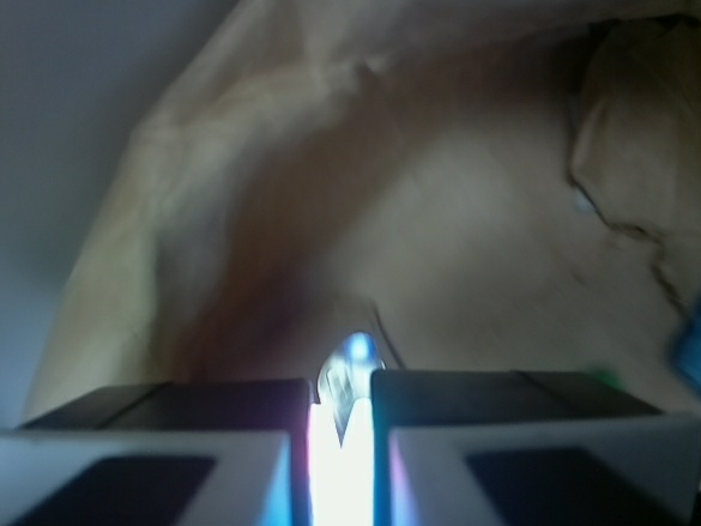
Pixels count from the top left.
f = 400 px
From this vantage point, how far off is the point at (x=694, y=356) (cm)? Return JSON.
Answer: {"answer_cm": 13.5}
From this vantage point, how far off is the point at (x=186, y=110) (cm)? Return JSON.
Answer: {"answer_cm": 7.1}
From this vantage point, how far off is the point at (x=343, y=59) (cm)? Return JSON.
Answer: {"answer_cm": 8.1}
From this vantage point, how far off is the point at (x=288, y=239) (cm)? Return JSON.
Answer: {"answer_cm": 15.5}
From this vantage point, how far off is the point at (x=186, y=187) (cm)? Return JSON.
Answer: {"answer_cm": 7.0}
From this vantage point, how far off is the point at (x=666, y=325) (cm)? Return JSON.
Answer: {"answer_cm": 15.0}
